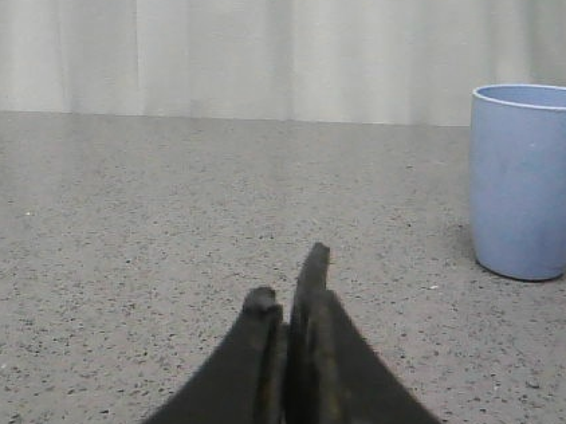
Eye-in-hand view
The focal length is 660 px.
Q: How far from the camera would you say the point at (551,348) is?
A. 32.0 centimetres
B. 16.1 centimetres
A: A
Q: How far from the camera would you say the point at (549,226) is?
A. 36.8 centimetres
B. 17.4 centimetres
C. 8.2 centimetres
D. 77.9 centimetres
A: A
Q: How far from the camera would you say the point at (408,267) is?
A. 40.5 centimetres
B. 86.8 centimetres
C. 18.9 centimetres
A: A
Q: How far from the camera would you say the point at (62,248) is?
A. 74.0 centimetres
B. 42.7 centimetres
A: B
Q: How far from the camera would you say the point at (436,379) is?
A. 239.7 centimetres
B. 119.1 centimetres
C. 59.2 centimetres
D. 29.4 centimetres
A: D
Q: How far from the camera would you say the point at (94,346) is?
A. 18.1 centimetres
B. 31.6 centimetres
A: B
